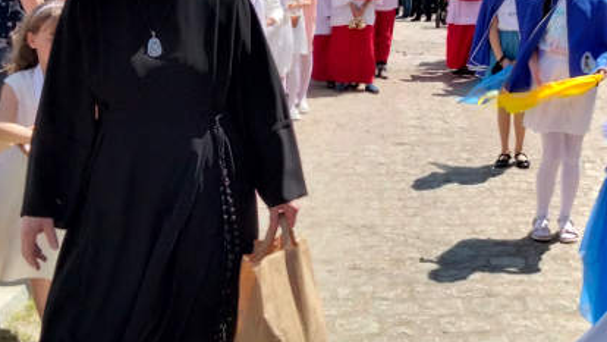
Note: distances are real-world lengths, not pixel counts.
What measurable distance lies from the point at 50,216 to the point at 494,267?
12.8 ft

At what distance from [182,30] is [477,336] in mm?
2783

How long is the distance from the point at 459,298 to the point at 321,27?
9758mm

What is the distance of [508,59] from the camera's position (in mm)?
9513

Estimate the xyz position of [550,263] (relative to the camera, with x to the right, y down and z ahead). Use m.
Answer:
(1.55, 0.58, 7.13)

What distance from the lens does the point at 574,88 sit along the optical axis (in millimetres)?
7109

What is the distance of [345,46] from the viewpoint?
51.7ft

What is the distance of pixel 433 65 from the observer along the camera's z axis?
18.9 m

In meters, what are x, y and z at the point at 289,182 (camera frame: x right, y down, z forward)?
(-0.04, 0.04, 3.85)

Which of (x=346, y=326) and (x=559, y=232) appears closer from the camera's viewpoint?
(x=346, y=326)

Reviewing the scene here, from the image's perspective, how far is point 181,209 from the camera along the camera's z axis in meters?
3.63

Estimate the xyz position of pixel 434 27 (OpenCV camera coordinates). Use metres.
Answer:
(3.15, -3.45, 27.58)

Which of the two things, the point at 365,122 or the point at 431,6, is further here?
the point at 431,6

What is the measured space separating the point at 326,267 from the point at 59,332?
3.63 meters

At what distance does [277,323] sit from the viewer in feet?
12.4

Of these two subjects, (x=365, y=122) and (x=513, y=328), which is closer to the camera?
(x=513, y=328)

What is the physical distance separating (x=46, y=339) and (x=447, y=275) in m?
3.65

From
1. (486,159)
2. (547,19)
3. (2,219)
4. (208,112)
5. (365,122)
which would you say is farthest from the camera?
(365,122)

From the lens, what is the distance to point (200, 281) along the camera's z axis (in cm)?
374

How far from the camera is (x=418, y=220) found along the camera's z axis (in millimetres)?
8399

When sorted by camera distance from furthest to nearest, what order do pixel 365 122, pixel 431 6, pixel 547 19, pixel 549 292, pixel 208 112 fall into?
1. pixel 431 6
2. pixel 365 122
3. pixel 547 19
4. pixel 549 292
5. pixel 208 112

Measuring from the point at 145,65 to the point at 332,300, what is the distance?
10.4 feet

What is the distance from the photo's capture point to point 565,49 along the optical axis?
7.78 metres
